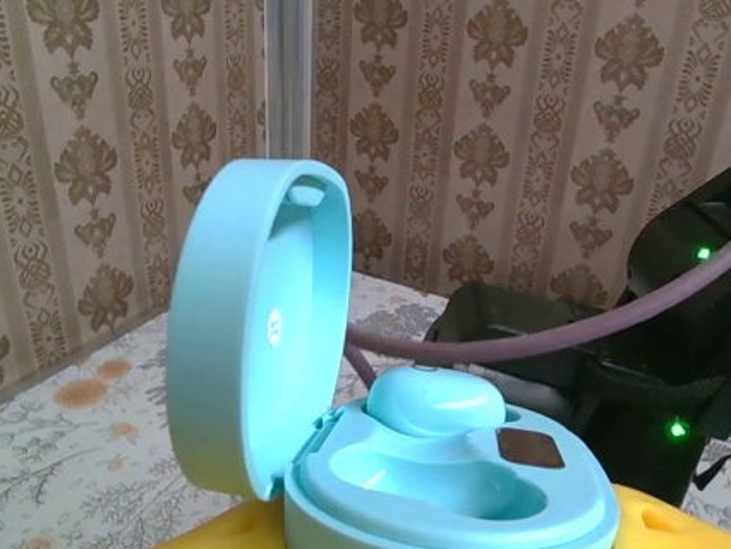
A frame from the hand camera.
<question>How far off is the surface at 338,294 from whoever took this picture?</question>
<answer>11.0 cm</answer>
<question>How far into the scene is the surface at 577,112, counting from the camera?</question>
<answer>69.0 cm</answer>
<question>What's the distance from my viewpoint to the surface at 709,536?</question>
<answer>6.9 cm</answer>
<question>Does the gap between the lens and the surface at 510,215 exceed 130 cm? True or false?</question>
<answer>False</answer>
